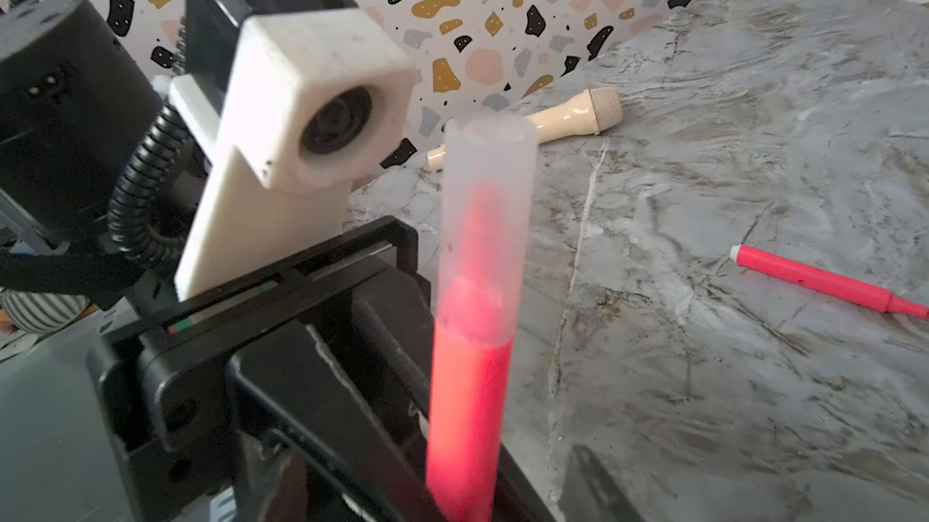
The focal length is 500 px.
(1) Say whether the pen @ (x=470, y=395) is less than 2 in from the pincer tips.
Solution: Yep
